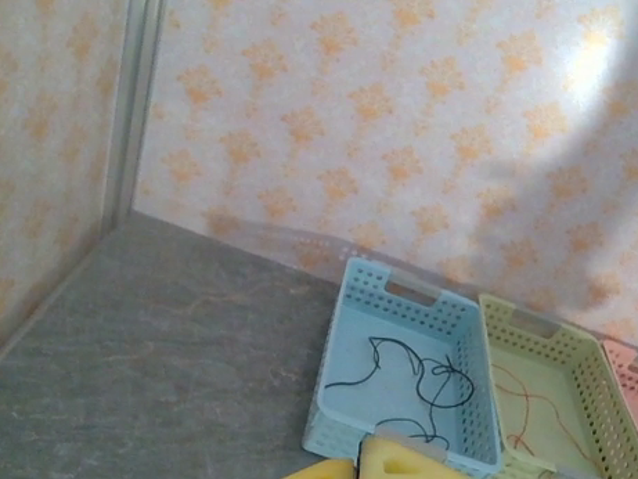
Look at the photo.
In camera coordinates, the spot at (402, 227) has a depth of 0.791 metres.
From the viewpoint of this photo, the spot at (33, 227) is 0.614 metres away.
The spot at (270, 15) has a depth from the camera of 0.670 metres.
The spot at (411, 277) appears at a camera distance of 0.774 metres.
